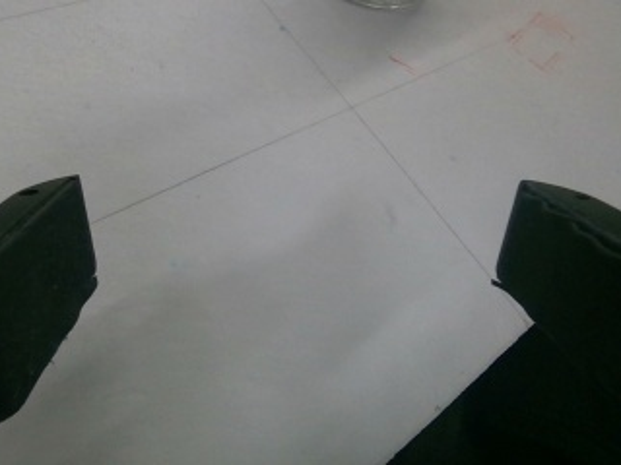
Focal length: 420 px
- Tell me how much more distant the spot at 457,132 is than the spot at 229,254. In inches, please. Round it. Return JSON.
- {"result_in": 2}
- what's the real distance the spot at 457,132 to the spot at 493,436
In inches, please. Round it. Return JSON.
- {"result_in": 5}
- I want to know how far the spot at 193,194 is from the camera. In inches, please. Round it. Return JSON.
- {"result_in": 5}
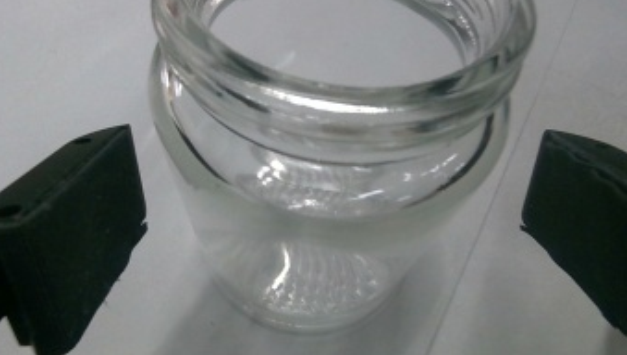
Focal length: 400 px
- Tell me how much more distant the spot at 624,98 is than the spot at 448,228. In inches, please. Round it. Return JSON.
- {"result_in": 2}
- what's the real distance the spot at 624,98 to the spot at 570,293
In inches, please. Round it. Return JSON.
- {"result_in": 5}
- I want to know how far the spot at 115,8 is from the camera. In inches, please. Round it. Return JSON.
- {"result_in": 9}
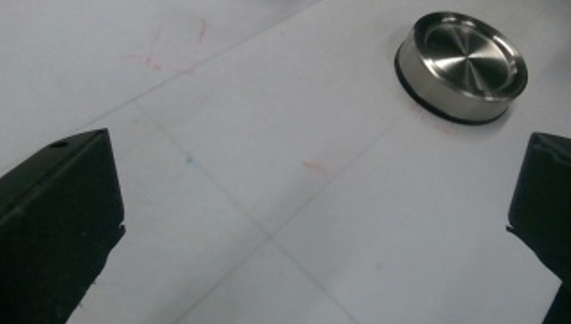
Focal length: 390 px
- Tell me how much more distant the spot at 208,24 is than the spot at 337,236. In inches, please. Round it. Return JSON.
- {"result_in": 2}
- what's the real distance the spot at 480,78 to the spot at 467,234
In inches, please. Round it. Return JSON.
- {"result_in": 4}
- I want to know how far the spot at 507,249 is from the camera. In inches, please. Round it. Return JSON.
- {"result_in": 7}
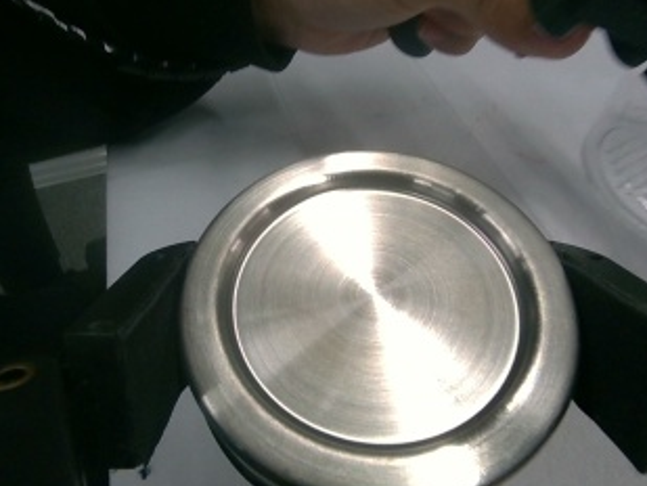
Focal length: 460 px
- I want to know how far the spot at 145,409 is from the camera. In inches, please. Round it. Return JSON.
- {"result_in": 3}
